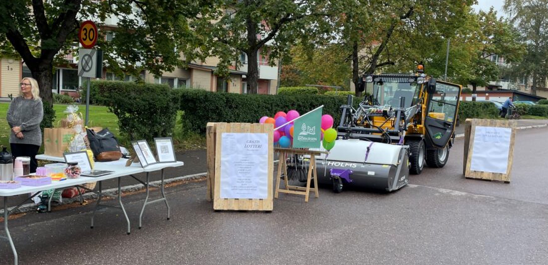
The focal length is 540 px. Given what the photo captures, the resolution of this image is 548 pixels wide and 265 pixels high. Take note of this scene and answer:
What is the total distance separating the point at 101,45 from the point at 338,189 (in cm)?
706

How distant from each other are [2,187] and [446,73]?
26065 millimetres

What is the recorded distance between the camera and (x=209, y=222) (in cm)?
702

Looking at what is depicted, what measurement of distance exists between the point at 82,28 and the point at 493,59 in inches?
2038

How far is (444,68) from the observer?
106 feet

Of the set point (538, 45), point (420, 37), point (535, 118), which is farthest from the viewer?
point (538, 45)

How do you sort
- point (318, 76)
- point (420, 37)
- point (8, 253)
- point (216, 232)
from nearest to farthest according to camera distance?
point (8, 253), point (216, 232), point (420, 37), point (318, 76)

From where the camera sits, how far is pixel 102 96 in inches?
485

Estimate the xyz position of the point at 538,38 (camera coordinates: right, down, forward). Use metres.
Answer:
(32.06, -11.38, 67.39)

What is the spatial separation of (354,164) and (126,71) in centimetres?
682

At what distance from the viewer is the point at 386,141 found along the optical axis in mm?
11409

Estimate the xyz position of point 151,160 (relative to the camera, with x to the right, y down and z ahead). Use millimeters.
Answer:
(-1530, 350, 6671)

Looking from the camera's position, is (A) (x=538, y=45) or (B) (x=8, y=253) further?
(A) (x=538, y=45)

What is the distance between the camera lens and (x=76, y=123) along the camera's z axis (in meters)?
7.28

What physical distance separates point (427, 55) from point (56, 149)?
23.4m

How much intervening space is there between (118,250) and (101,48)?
8320 millimetres

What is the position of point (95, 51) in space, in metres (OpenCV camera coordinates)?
(-3.09, -1.40, 9.26)

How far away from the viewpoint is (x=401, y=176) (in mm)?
10087

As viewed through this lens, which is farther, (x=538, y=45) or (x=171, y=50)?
(x=538, y=45)

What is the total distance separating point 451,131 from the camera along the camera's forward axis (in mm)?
14035

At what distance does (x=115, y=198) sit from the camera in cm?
818

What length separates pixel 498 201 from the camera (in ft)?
31.2

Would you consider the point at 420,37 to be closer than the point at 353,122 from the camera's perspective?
No
